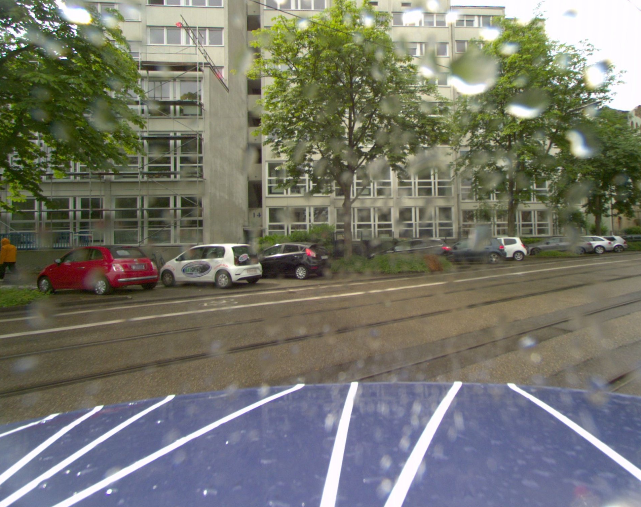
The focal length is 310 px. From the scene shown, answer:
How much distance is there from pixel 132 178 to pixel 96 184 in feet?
5.78

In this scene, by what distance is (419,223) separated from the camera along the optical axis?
2624cm

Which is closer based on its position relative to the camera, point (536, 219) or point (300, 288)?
point (300, 288)

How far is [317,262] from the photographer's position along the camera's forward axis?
11904 mm

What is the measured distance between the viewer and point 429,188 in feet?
85.3

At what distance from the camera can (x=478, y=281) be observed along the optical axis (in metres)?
10.8

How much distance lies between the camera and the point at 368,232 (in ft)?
87.3

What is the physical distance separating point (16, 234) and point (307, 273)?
18013mm

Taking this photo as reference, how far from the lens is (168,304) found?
8974 mm

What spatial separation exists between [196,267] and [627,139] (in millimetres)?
33289

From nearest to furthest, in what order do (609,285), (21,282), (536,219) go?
(609,285)
(21,282)
(536,219)

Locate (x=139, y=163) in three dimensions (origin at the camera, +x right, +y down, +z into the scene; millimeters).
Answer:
(-9702, -4901, 17484)

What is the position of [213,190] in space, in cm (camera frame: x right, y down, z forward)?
(-623, -379, 1868)

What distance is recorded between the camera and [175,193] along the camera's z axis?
60.4ft

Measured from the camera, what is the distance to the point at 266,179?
25.1 metres

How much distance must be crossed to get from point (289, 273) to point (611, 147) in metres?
29.7

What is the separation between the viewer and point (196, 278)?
10761mm

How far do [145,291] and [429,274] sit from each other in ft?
34.5

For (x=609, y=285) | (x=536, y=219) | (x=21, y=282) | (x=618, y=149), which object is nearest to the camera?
(x=609, y=285)

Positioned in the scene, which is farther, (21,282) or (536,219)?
(536,219)

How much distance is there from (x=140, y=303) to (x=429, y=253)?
11.8 metres

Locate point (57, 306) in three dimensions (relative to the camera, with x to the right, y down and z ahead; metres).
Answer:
(-6.82, 1.33, 9.03)

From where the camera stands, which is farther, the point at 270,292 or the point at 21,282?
the point at 21,282
